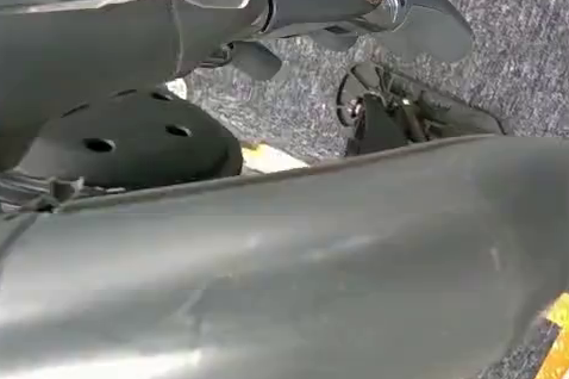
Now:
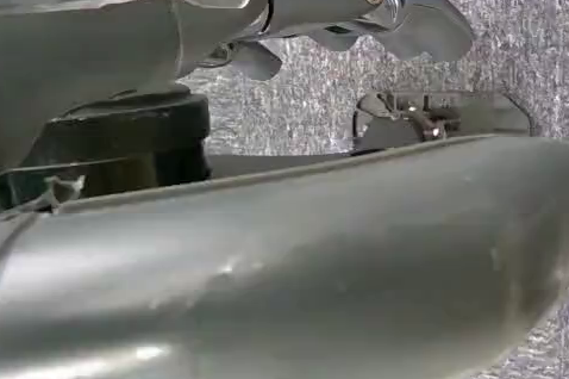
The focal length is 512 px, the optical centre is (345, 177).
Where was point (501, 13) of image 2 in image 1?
[527, 39]
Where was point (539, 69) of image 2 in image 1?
[538, 108]
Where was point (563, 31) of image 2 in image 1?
out of view
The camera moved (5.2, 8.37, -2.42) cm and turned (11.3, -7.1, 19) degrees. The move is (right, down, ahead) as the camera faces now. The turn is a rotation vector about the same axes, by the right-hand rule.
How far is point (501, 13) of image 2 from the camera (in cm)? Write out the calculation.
Same point in image 1: (527, 39)
Lens distortion: small
Without the rotation = (527, 39) rotated by (-11.3, 7.1, -19) degrees = (551, 76)
Shift in y = 76 - 13 = 63 px
Pixels from centre = 76 - 177 = -101 px
Depth = (focal length · move down - pixels from centre · move ahead) / shift = (512 · 8.37 - (-101) · (-2.42)) / 63 = (4285.44 - 244.42) / 63 = 4041.02 / 63 = 64.1 cm
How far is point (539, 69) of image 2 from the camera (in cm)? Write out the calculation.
Same point in image 1: (538, 108)
Lens distortion: small
Without the rotation = (538, 108) rotated by (-11.3, 7.1, -19) degrees = (591, 135)
Shift in y = 135 - 69 = 66 px
Pixels from centre = 135 - 177 = -42 px
Depth = (focal length · move down - pixels from centre · move ahead) / shift = (512 · 8.37 - (-42) · (-2.42)) / 66 = (4285.44 - 101.64) / 66 = 4183.8 / 66 = 63.4 cm
